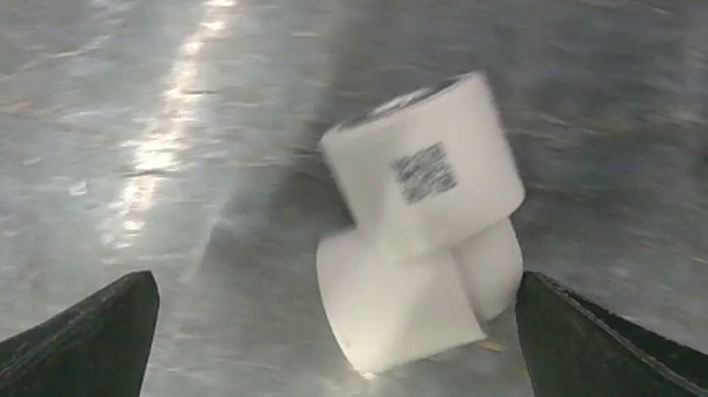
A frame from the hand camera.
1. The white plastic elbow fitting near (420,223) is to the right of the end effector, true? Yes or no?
yes
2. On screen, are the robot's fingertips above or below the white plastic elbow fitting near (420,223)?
below
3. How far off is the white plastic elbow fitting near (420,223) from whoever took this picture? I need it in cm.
12.8
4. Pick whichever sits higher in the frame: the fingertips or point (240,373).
the fingertips
